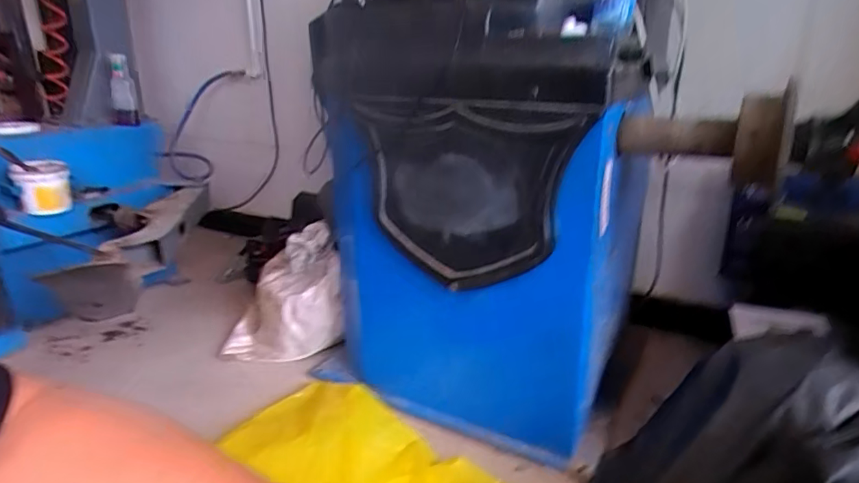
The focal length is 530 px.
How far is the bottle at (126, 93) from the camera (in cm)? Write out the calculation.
Edges: (119, 53), (126, 125)
Actual span ≈ 20.9 cm
Span in pixels = sqrt((126 - 119)^2 + (125 - 53)^2) = 72 px
Distance = focal length * actual span / span in pixels = 530 * 20.9 / 72 = 153.8 cm
